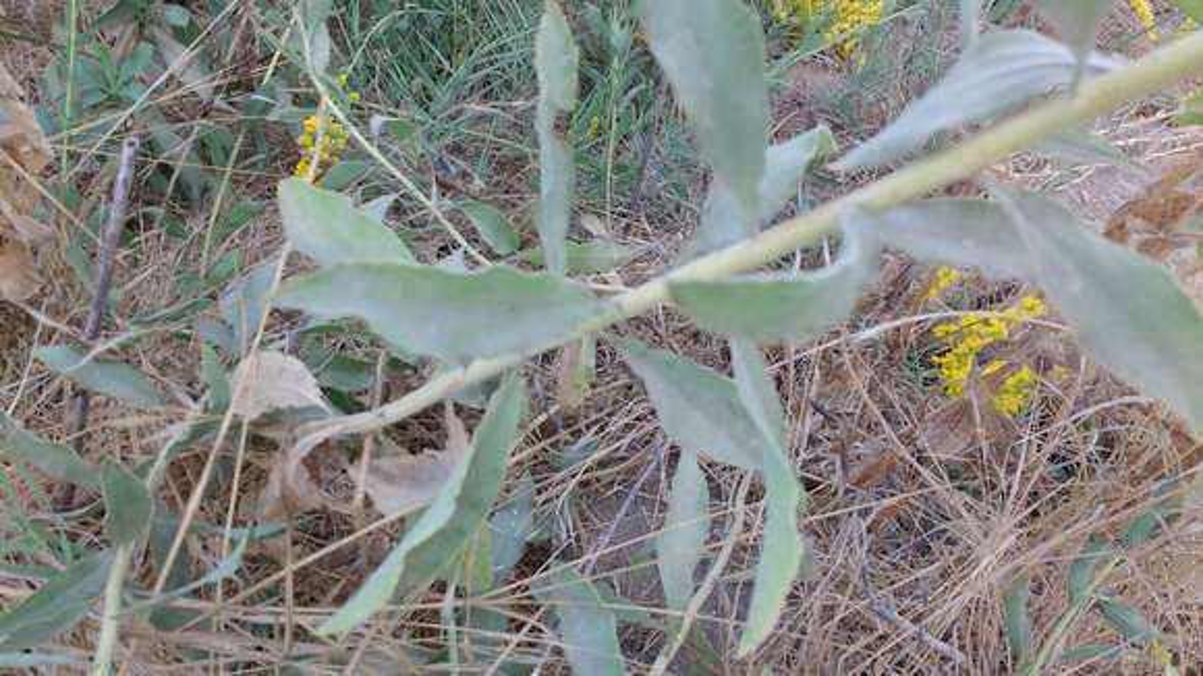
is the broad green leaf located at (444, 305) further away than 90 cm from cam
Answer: No.
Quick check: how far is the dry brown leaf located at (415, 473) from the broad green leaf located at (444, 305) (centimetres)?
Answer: 11.0 cm.
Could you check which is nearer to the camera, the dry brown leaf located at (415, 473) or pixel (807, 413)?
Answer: The dry brown leaf located at (415, 473).
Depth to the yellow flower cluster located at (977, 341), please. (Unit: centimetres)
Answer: 70.6 cm.
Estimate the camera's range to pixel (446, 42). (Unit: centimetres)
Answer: 87.8 cm.
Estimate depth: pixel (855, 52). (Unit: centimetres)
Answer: 96.2 cm.
